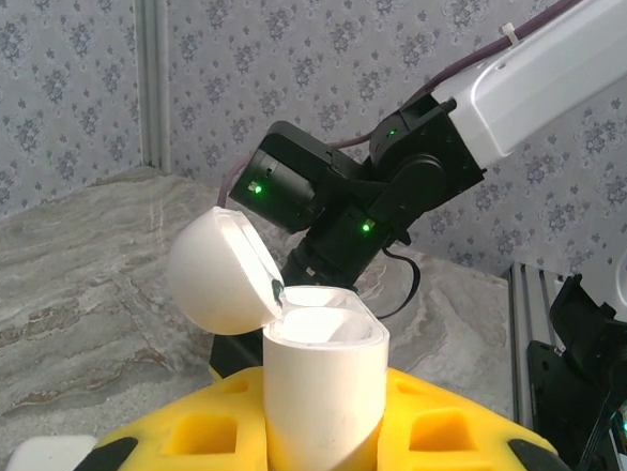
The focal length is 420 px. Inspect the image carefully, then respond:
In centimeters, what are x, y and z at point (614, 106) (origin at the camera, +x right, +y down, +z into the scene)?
(41.8, -17.9, 57.6)

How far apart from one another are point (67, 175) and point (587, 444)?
31.75 inches

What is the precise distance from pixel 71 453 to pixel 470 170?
13.90 inches

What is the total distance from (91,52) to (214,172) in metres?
0.30

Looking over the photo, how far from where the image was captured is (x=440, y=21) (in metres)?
0.61

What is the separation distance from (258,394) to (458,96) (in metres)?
0.25

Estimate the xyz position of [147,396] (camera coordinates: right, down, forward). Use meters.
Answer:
(-0.153, 0.148, 0.383)

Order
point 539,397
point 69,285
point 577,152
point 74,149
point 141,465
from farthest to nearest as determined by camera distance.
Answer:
1. point 74,149
2. point 577,152
3. point 69,285
4. point 539,397
5. point 141,465

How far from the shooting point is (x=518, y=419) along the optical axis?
0.42 m

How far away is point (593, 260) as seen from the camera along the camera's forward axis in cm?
36.8

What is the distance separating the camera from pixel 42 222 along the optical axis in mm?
609

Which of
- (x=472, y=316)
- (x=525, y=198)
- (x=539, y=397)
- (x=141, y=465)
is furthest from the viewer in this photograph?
(x=525, y=198)

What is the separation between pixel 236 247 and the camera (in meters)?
0.07

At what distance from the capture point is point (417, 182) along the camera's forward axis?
0.917ft

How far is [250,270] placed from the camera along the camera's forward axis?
6.5 cm

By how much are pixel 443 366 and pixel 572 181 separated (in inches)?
14.73

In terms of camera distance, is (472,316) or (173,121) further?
(173,121)

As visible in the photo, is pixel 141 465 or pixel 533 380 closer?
pixel 141 465

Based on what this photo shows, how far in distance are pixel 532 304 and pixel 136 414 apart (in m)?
0.54

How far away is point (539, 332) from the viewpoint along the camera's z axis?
0.55 meters

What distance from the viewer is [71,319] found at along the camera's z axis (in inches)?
17.74

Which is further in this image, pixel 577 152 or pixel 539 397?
pixel 577 152

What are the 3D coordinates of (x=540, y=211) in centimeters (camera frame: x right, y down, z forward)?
(36.3, -3.8, 66.5)
